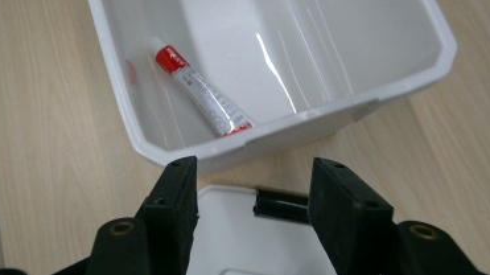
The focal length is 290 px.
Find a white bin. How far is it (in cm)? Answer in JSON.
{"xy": [311, 60], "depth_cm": 29.1}
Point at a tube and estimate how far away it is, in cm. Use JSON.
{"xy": [229, 120], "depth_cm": 25.0}
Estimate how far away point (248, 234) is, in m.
0.23
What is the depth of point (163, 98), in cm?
28.3
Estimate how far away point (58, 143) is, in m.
0.27
